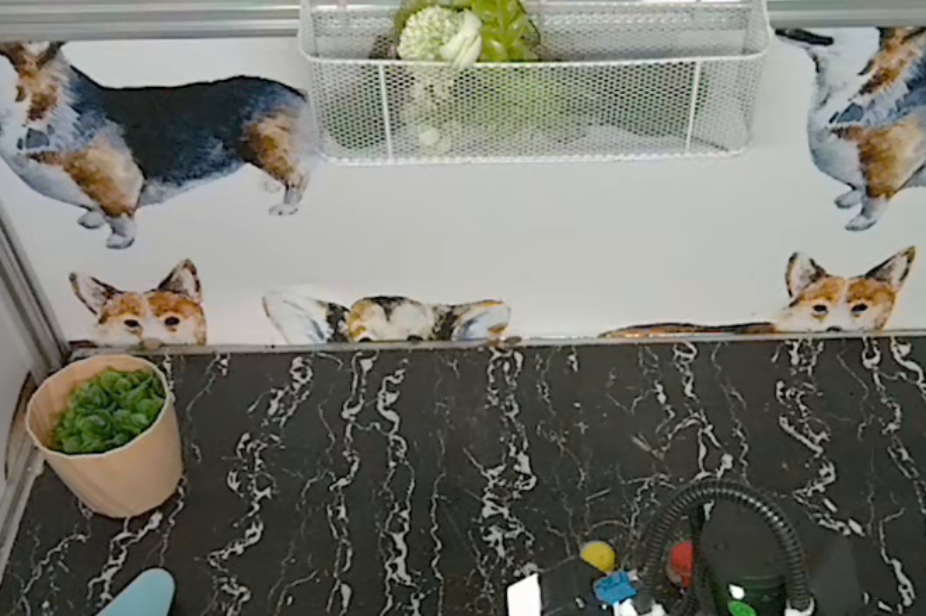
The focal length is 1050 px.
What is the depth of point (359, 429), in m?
1.163
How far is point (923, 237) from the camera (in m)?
1.183
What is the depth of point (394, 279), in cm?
123.5
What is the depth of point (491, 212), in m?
1.163
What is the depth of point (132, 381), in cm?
104.5
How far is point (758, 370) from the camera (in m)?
1.224
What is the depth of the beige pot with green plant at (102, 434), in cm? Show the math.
True span ≈ 17.8 cm
Opposite edges: (90, 349), (115, 519)
Span in the image = sqrt((115 - 90)^2 + (519 - 349)^2) = 172 px
Distance = focal length * true span / span in the image = 1050 * 17.8 / 172 = 108.7 cm
